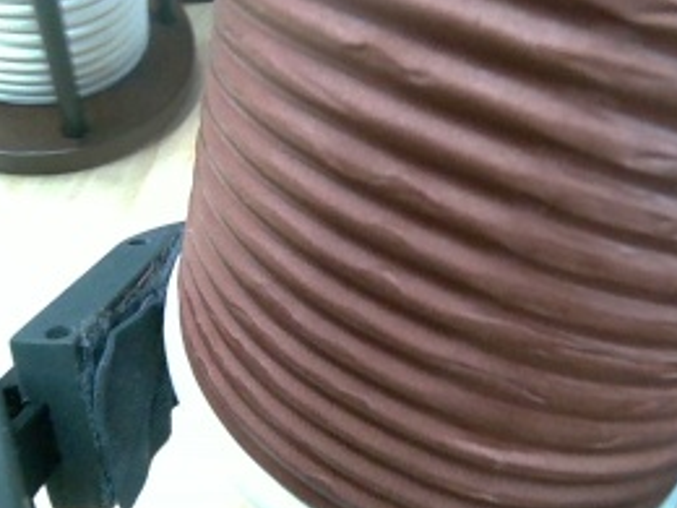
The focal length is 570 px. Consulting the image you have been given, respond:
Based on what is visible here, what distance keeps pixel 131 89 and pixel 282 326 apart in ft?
0.576

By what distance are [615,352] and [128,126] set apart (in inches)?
7.37

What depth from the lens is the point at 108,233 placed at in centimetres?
19.1

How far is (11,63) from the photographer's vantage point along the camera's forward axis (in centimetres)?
17.7

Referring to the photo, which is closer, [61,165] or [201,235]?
[201,235]

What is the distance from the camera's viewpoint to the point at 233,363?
0.207 ft

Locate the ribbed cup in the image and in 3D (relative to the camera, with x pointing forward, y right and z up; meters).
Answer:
[527,233], at (0.046, 0.016, 0.002)

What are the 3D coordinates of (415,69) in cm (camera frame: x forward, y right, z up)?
(4.5, 0.6, 1.5)

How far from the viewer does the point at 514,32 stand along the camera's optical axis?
4.2 cm

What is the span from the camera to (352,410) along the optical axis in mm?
56

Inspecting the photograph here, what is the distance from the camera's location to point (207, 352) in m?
0.068

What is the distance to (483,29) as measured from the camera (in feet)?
0.139

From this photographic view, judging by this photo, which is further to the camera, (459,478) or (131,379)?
(131,379)

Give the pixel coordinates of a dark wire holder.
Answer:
[19, 128]

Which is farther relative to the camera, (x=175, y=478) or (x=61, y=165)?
(x=61, y=165)

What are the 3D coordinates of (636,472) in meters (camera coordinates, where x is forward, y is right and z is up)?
(0.059, 0.032, -0.023)

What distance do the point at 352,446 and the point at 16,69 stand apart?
0.174m

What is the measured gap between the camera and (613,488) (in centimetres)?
5.9
